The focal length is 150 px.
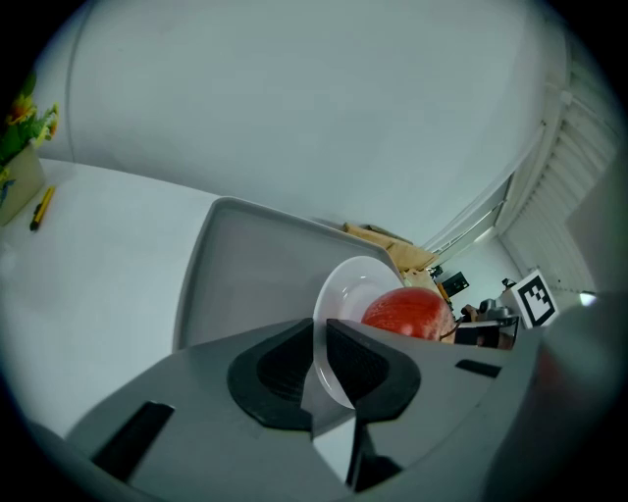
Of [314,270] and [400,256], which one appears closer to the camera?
[314,270]

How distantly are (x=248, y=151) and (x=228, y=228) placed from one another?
0.766ft

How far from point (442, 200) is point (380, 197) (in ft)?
1.529

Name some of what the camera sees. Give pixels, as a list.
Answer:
- plate (340, 295)
- apple (409, 313)

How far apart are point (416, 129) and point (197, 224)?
57.5 cm

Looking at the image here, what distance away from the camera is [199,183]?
0.294 meters

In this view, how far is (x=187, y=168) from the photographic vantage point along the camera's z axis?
0.253m

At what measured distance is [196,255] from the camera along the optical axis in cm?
11.2

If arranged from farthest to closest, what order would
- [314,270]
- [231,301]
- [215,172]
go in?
[215,172]
[314,270]
[231,301]

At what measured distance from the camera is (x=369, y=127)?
29.9 centimetres

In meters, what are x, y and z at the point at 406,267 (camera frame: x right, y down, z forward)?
(0.840, 0.149, 1.241)

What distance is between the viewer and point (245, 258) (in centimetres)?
15.9

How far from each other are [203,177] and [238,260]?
0.970 ft

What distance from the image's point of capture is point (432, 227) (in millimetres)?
873

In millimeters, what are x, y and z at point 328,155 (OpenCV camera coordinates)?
(32, -247, 342)

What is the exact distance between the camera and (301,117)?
25.1 cm

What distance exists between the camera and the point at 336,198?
1.542 ft
